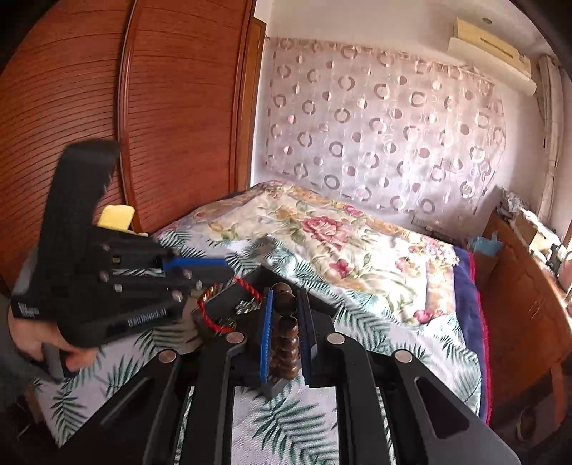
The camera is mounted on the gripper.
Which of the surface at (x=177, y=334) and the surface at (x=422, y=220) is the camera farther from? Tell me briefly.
The more distant is the surface at (x=422, y=220).
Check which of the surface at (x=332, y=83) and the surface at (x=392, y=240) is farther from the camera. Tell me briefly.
Probably the surface at (x=332, y=83).
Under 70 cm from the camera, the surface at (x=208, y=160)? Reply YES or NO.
NO.
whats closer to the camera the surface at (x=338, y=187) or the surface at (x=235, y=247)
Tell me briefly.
Going with the surface at (x=235, y=247).
